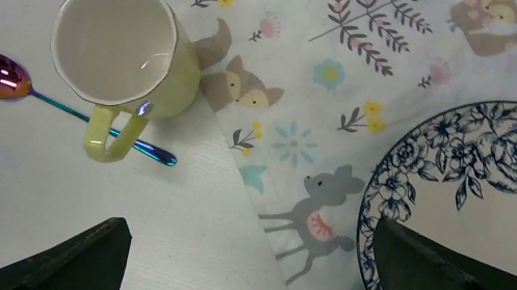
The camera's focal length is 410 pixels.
Q1. Would the plate at (484, 180) mostly fit inside a crop of the image's right half? Format: JSON
A1. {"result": "yes"}

Q2. Where, right or left, would the cloth at (391, 24) be in a left-right mirrored copy of the picture? Format: JSON
A2. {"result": "left"}

